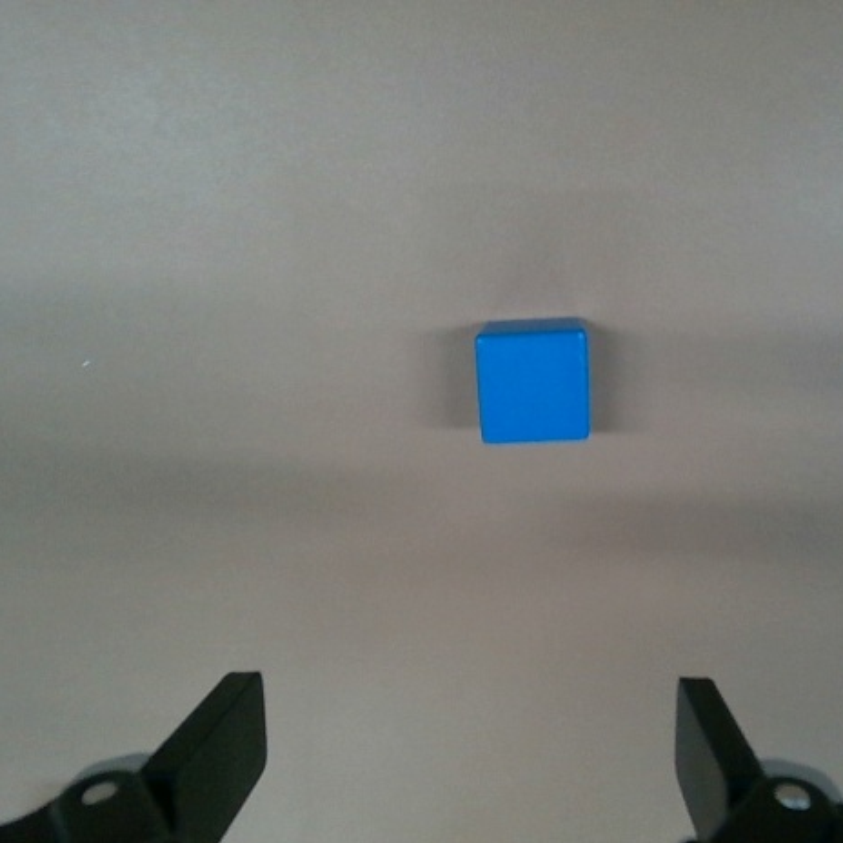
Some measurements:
Give the along-axis distance from the fingertip plane to the blue block at <529, 362>. Use centimetres. -> 15.5cm
left/right distance from the fingertips to the blue block at <529, 362>
Use centimetres. -> 1.5cm to the right
From the hand camera, give the blue block at <529, 362>'s vertical offset from the gripper centerline. Use centimetres. -> 7.6cm up
